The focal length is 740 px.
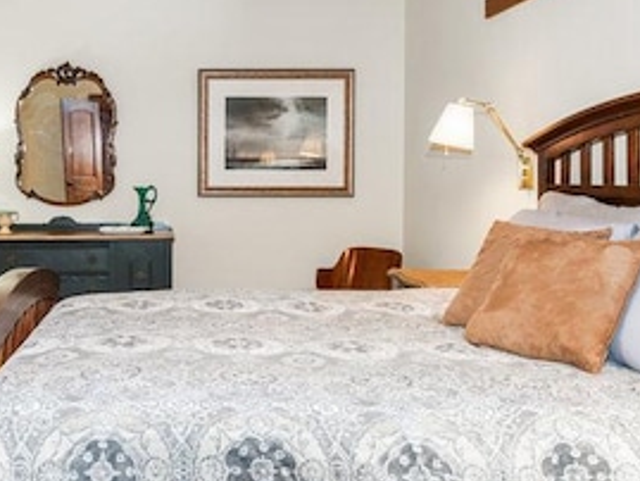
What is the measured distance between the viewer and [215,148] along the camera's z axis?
5.13 metres

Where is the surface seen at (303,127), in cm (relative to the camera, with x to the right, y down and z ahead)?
(-13, -79, 525)

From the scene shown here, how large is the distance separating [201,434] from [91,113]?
12.6 feet

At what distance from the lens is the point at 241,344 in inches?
80.4

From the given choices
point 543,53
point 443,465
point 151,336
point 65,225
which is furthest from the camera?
point 65,225

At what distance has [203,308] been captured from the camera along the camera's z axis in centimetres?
253

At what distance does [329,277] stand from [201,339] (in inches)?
123

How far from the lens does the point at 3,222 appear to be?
451 centimetres

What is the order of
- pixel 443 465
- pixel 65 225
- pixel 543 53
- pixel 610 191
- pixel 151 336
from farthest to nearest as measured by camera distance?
pixel 65 225, pixel 543 53, pixel 610 191, pixel 151 336, pixel 443 465

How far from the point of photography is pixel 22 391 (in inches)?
60.5

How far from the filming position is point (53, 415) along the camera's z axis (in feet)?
4.85

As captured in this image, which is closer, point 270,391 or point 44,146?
point 270,391

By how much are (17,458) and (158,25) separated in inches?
161

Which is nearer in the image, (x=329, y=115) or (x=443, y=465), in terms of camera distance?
(x=443, y=465)

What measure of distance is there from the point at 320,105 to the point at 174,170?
110cm

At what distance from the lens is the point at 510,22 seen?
12.6 ft

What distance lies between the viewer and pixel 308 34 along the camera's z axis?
5.22m

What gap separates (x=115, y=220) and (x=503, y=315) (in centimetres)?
343

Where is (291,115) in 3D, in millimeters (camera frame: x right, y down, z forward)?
(-214, -875, 5222)

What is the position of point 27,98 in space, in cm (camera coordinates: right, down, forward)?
(-200, -97, 480)

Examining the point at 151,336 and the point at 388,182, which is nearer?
the point at 151,336

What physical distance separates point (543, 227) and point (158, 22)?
10.8ft

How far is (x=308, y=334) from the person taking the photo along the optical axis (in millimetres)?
2215
